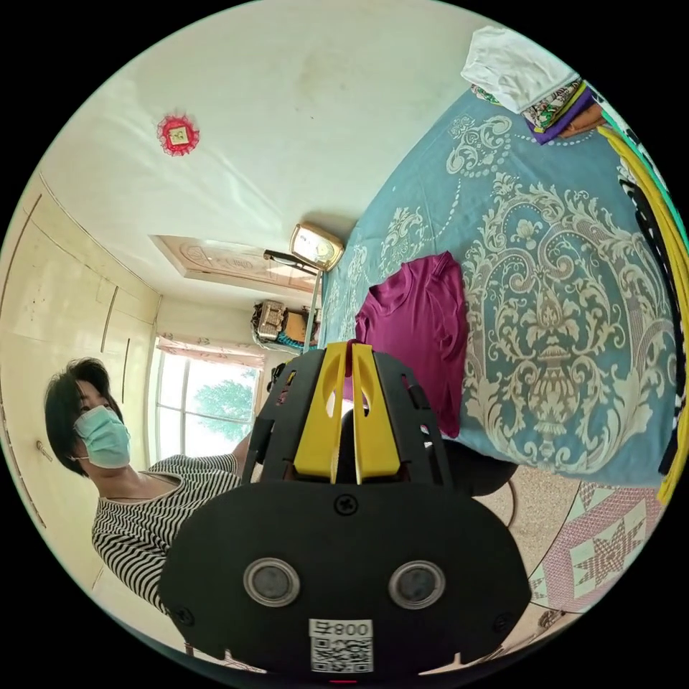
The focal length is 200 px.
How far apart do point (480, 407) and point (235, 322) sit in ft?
16.157

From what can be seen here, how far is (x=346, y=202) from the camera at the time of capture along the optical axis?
4.104ft

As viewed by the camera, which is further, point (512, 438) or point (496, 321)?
point (496, 321)

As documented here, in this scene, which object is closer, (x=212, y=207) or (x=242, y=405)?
(x=212, y=207)

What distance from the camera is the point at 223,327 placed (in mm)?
4182

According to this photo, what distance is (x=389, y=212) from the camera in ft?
3.060

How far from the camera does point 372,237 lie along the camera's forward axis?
1113 mm

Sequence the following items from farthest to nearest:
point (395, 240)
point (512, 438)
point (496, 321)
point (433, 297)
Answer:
point (395, 240), point (433, 297), point (496, 321), point (512, 438)

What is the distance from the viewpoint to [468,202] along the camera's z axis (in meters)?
0.433

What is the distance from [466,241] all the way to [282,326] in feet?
12.271

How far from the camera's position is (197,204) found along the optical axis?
1204mm

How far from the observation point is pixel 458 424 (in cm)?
39.2

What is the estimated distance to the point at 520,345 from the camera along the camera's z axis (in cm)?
29.4

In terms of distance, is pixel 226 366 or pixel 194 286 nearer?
pixel 194 286

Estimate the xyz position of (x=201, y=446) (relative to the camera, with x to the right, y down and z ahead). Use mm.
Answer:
(-3902, 2569, 4149)

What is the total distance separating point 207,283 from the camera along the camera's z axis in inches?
119.43

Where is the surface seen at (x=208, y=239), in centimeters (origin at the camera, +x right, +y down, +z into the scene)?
(-160.2, -127.0, 177.8)

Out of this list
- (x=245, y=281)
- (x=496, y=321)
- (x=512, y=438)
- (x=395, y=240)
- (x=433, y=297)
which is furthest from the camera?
(x=245, y=281)

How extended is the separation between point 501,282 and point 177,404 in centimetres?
623.1

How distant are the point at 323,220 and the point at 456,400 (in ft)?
5.532

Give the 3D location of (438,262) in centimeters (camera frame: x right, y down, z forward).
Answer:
(25.5, -24.5, 49.9)

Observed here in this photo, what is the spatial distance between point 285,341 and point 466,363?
3.897 m

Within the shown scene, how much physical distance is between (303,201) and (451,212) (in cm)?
124.5
